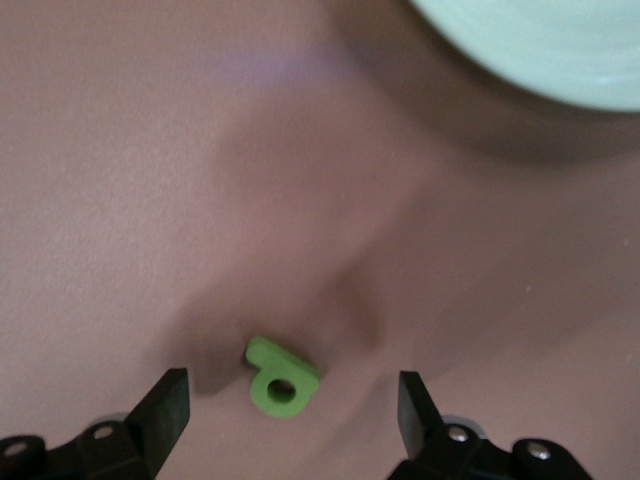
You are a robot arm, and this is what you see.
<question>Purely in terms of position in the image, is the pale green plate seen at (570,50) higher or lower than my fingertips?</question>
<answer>higher</answer>
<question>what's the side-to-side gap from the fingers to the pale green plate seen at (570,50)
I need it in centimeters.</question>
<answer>9.4 centimeters right</answer>
